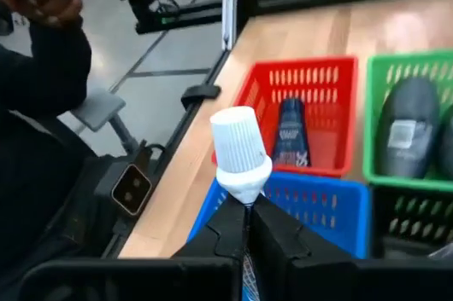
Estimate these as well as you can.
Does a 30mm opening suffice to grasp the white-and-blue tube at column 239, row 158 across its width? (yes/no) Yes
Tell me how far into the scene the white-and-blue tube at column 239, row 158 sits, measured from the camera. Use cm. ~9.0cm
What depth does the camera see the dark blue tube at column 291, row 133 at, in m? ~0.280m
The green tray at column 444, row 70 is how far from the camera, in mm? ~251mm
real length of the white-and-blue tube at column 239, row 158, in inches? ~1.3in
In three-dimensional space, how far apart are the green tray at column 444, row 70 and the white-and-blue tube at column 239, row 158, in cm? ~27.0cm
